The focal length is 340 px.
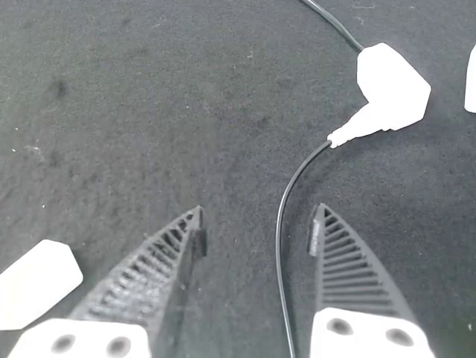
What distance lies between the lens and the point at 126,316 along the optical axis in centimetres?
8.2

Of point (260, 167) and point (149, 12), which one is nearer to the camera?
point (260, 167)

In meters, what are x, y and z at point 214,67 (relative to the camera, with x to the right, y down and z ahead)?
(-0.015, -0.081, 0.256)

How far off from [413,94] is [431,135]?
0.028 metres

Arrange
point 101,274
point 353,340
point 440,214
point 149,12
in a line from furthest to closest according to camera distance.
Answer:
point 149,12 → point 101,274 → point 440,214 → point 353,340

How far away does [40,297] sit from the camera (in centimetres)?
18.6

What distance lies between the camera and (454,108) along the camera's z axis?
0.201 metres

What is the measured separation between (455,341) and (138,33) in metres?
0.302

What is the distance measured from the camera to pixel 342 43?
0.241 m

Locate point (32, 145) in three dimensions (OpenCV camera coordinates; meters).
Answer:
(-0.154, -0.022, 0.260)

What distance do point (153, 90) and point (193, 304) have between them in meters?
0.160

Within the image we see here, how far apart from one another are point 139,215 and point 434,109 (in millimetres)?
192

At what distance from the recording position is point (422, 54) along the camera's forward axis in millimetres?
222

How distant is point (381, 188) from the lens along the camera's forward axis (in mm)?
189

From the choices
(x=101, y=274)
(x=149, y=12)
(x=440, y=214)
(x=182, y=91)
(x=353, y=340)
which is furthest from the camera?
(x=149, y=12)

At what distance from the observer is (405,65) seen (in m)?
0.196

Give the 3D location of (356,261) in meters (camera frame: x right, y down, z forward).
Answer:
(0.036, 0.026, 0.100)

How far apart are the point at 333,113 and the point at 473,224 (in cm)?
9.8

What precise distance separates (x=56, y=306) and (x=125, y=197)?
0.074 m

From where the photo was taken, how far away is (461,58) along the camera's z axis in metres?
0.215

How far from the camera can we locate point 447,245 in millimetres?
170

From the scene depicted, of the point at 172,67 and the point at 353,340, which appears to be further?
the point at 172,67

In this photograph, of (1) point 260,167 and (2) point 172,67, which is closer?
(1) point 260,167
